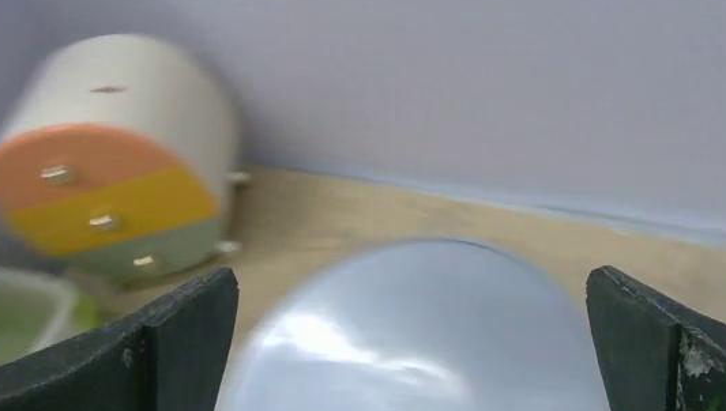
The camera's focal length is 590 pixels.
farther target (point <281, 261>, point <136, 98>) ... point <281, 261>
camera range to point <345, 109> ... 27.3 inches
camera range to point <704, 86> ... 17.9 inches
spatial distance point <470, 0> to point <704, 86> ... 8.2 inches
point <153, 312> distance from lens ... 4.5 inches
